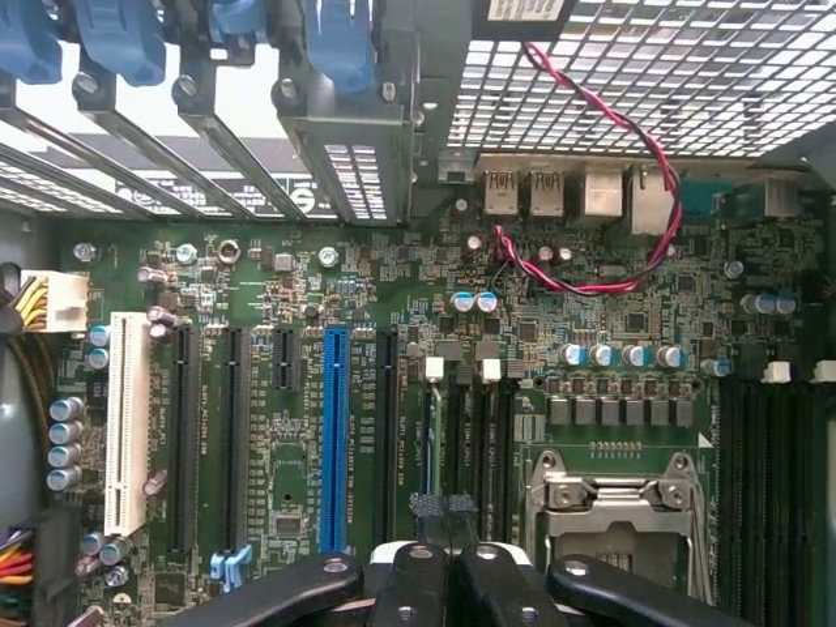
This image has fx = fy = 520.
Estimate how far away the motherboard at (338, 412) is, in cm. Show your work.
Physical size: about 26.6 cm
Opposite edges: (84, 425), (720, 394)
Apparent size = sqrt((720 - 84)^2 + (425 - 394)^2) = 637 px
Depth = focal length * physical size / apparent size = 520 * 26.6 / 637 = 21.7 cm
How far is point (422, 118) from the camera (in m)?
0.135
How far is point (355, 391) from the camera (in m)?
0.213
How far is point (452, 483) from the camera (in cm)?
21.2
